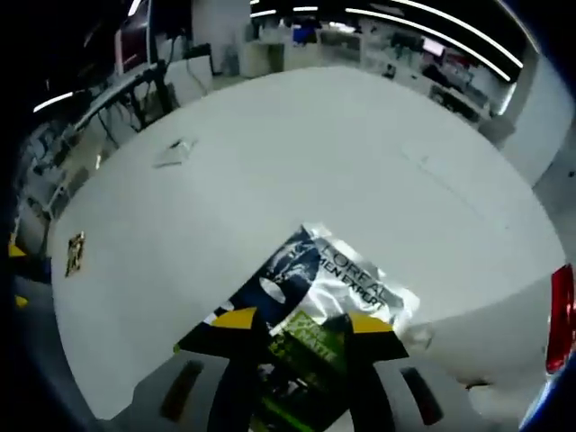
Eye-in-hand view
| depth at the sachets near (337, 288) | 13.3 cm |
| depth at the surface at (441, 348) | 10.4 cm |
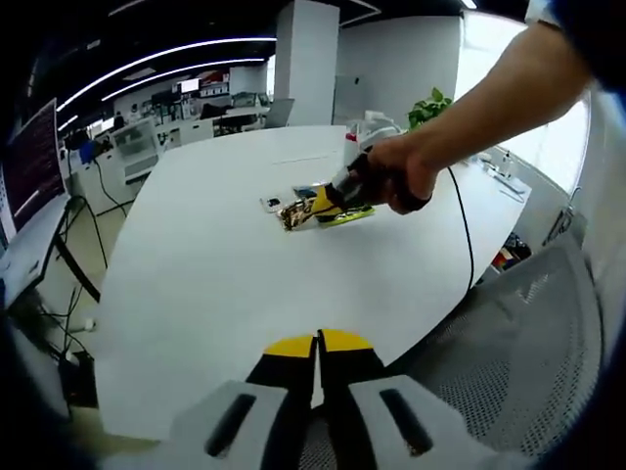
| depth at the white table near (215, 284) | 24.6 cm |
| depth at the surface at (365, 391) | 5.1 cm |
